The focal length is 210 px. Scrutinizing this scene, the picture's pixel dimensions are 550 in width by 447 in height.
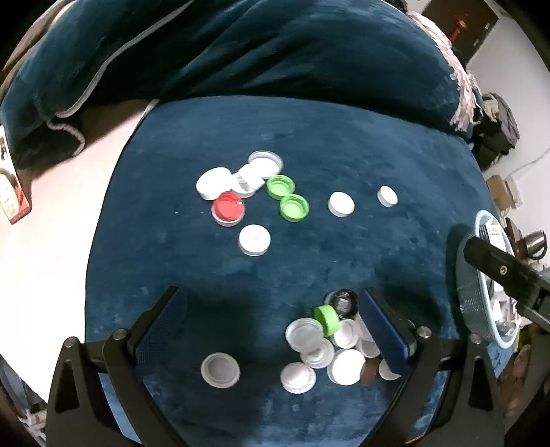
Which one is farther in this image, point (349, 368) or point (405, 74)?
point (405, 74)

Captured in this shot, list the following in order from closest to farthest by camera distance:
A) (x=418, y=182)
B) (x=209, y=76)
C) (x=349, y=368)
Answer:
(x=349, y=368), (x=209, y=76), (x=418, y=182)

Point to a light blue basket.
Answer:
[478, 224]

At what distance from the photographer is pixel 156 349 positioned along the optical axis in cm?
6.8

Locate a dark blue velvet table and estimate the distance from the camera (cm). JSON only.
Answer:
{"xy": [344, 144], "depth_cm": 33.1}

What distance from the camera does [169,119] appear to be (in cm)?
28.4

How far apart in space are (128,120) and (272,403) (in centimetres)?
44.2

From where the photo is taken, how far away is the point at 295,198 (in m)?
0.245

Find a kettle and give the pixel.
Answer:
(536, 241)

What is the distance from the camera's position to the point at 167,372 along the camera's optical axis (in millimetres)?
145

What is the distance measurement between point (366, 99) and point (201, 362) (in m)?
0.555

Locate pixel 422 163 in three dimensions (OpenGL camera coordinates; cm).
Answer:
(34.0, 15.1, -38.2)

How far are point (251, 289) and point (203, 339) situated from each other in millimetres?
68

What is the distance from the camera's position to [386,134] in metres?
0.389

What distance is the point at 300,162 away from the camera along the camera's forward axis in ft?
0.948

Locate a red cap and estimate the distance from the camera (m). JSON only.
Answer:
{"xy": [229, 209], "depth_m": 0.213}

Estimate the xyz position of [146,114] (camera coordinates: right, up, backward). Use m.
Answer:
(-0.223, 0.200, -0.280)

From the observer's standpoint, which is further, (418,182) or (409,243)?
(418,182)

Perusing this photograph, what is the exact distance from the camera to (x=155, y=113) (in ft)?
0.939

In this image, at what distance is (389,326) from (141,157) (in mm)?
319

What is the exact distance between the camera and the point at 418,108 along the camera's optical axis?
410 mm
